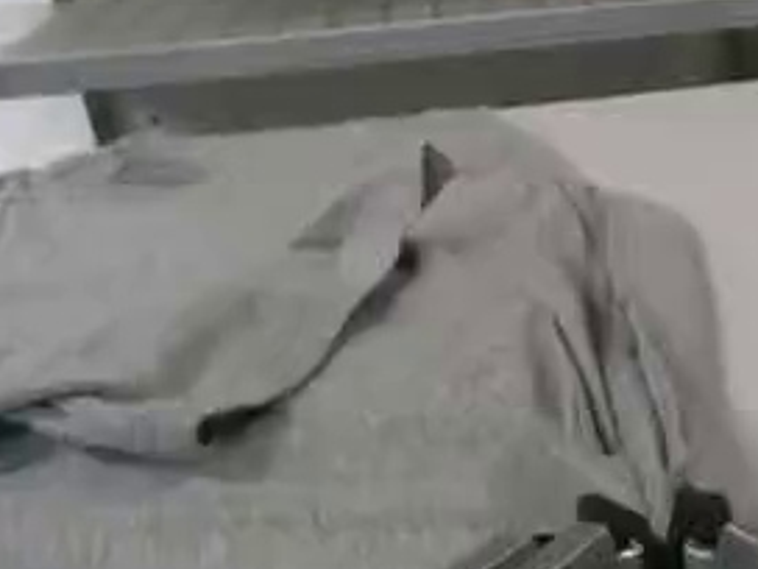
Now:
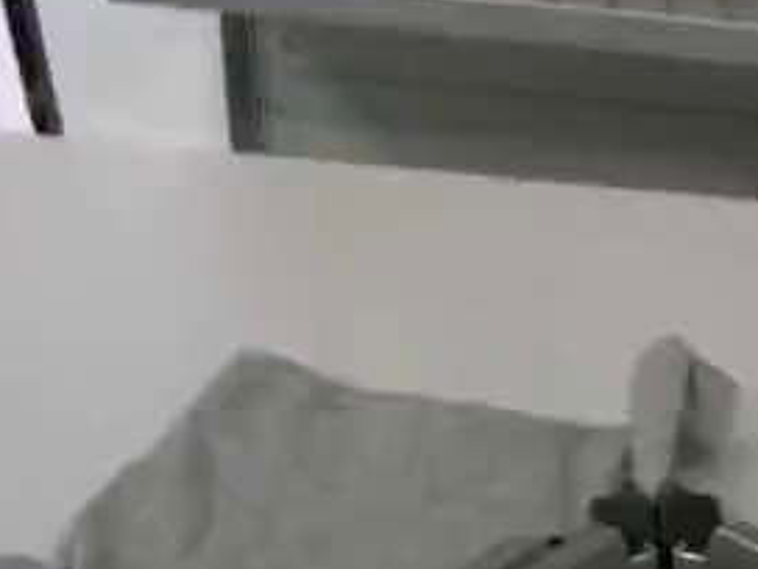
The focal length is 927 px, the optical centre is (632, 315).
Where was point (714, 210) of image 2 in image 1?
[516, 114]
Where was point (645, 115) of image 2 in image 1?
hidden
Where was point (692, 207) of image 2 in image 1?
[499, 115]
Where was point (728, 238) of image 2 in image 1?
[526, 126]
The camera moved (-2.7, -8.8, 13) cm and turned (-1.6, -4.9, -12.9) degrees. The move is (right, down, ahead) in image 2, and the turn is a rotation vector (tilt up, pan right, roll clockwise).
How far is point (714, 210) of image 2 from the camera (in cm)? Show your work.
Match in image 1: (516, 114)
Lens distortion: small
Corrected for the turn = (516, 114) rotated by (1.6, 4.9, 12.9) degrees = (645, 76)
Disparity in y = 76 − 210 = -134 px
Pixels from centre = 76 − 315 = -239 px
Depth = (focal length × move down − pixels from centre × move ahead) ÷ disparity = (927 × (-8.8) − (-239) × 13) ÷ (-134) = (-8157.6 − (-3107)) ÷ (-134) = -5050.6 ÷ (-134) = 37.7 cm
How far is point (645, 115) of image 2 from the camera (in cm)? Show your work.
Match in image 1: hidden, so can't triangulate
Depth by eye ≈ 126.5 cm
